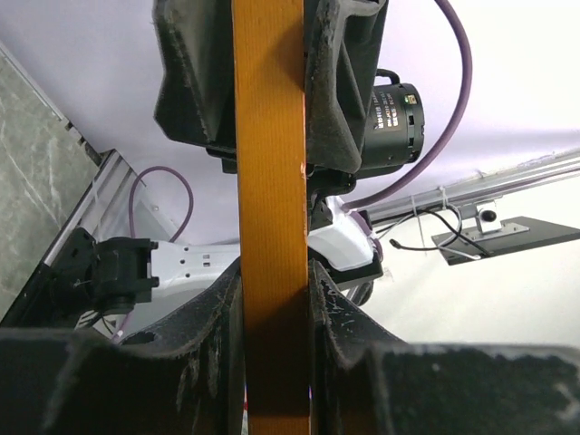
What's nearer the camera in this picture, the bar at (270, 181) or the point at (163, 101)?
bar at (270, 181)
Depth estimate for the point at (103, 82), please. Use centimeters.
63.4
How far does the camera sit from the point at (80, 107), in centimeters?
66.3
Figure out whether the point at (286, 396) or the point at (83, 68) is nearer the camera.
point at (286, 396)
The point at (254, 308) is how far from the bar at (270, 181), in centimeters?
3.9
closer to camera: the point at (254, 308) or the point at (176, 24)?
point at (176, 24)
